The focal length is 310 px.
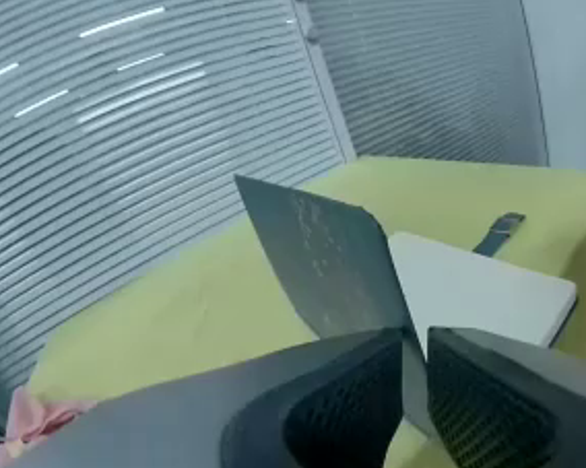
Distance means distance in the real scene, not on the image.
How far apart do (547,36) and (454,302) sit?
1.442m

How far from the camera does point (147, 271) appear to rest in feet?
2.140

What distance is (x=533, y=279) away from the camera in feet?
0.607

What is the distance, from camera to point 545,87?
98.5 centimetres

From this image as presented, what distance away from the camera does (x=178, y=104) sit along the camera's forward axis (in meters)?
0.600

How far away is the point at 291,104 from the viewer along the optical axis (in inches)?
26.57

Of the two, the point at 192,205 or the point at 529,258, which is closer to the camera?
the point at 529,258

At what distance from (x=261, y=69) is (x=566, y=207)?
2.063 feet

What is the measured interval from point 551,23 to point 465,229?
4.368ft

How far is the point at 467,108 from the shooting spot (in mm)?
885

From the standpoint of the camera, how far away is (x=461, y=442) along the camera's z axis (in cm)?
8.6

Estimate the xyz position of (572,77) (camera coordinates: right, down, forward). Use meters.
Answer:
(1.167, -0.667, 0.855)

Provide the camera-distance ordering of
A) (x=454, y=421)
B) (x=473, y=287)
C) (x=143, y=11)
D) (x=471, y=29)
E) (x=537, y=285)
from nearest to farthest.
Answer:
(x=454, y=421) → (x=537, y=285) → (x=473, y=287) → (x=143, y=11) → (x=471, y=29)

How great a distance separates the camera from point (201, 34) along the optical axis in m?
0.576

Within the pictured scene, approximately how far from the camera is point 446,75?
82.1 centimetres

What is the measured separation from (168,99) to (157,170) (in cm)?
13.4

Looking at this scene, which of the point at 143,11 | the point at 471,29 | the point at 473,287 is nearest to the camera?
the point at 473,287

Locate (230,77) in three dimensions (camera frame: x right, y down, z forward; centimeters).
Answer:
(-14.5, -31.3, 61.8)

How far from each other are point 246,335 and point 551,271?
29.0 centimetres

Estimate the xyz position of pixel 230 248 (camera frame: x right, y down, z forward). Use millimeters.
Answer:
(-108, 25, 568)

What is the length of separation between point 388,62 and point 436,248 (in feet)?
2.252

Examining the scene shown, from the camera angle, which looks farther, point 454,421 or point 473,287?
point 473,287

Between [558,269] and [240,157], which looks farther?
[240,157]
